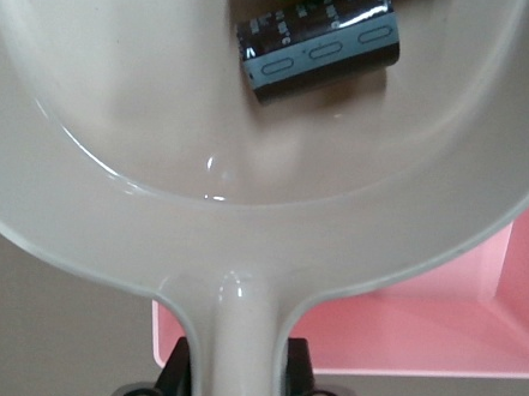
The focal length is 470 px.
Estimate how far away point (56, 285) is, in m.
0.434
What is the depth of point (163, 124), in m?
0.194
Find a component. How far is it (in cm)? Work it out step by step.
Position in the image: (312, 43)
Edge pixels: (243, 62), (394, 16)
Size in pixels = sqrt((394 - 243)**2 + (62 - 16)**2) = 158 px
Actual size ~ 6.0 cm
Depth = focal length * actual size / size in pixels = 470 * 6.0 / 158 = 17.8 cm
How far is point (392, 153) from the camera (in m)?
0.188
